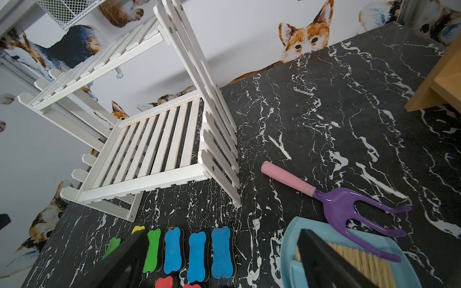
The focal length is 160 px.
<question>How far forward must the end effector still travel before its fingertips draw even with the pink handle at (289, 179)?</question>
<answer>17.9 cm</answer>
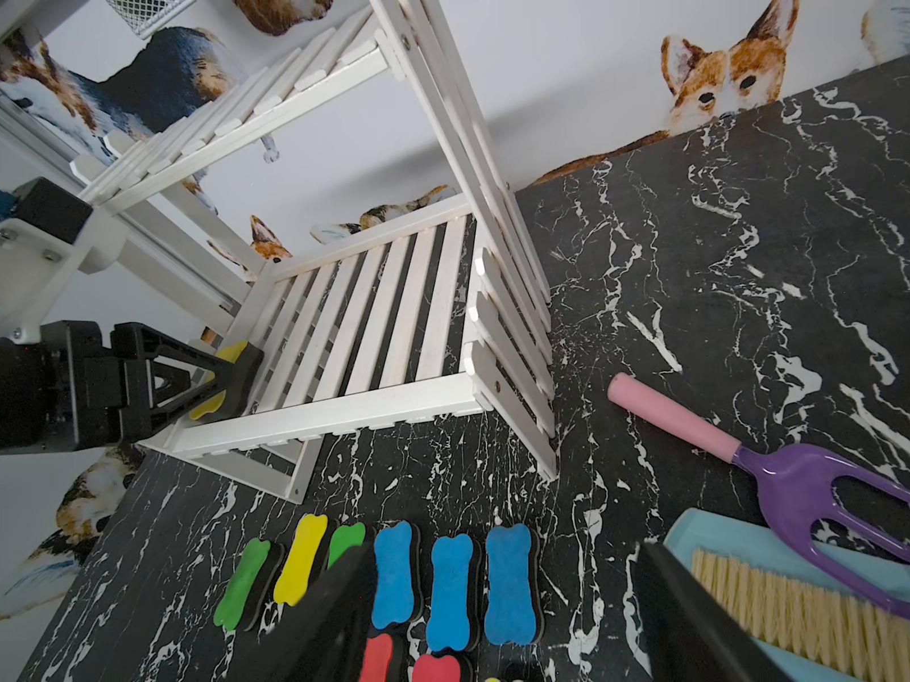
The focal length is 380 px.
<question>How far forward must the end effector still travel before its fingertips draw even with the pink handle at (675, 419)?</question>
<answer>17.9 cm</answer>
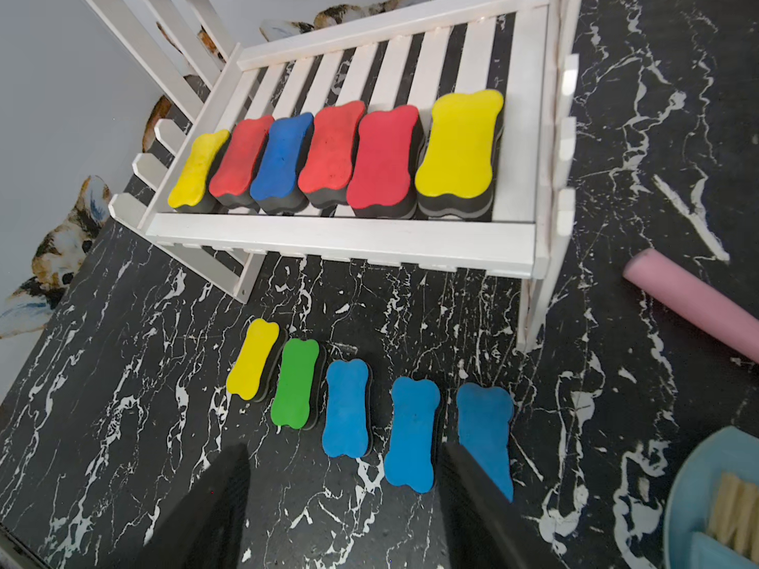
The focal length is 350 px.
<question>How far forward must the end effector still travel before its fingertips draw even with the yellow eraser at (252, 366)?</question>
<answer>19.6 cm</answer>
